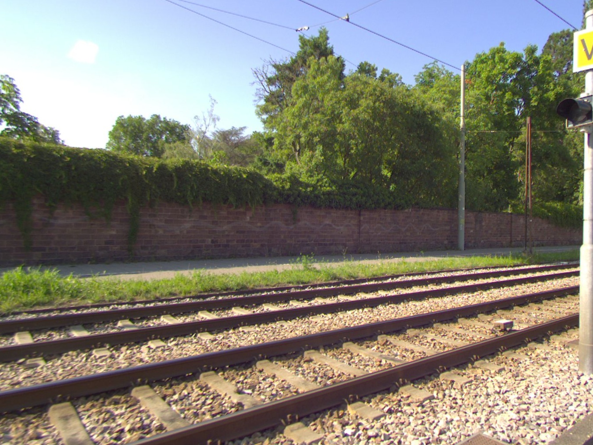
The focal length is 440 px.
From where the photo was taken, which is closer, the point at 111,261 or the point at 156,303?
the point at 156,303

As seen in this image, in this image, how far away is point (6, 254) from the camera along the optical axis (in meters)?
12.2

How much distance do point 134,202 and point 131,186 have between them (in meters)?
0.49

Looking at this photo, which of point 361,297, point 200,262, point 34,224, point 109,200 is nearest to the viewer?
point 361,297

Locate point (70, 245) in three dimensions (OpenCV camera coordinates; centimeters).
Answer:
(-650, 64, 1311)

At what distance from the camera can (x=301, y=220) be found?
18.0 meters

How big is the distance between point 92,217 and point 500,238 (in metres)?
24.5

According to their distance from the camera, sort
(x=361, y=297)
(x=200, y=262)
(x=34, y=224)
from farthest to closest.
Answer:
(x=200, y=262) > (x=34, y=224) > (x=361, y=297)

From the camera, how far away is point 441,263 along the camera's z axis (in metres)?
15.2

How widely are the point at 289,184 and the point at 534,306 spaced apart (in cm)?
1059

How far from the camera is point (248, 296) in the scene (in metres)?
8.34

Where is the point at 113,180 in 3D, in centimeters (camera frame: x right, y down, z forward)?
(-542, -120, 1340)

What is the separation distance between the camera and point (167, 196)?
1462 centimetres

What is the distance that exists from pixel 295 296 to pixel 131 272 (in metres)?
5.23

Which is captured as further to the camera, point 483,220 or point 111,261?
point 483,220

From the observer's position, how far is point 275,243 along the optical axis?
57.0 feet

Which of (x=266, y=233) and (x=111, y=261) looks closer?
(x=111, y=261)

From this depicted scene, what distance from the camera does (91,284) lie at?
8.75m

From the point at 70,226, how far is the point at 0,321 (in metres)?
6.52

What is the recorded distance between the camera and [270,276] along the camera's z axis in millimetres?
10669

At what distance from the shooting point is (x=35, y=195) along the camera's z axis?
40.5 feet

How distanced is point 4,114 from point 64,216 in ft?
17.8

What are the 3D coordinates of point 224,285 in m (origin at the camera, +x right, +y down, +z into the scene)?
(-1.58, 1.35, 9.75)
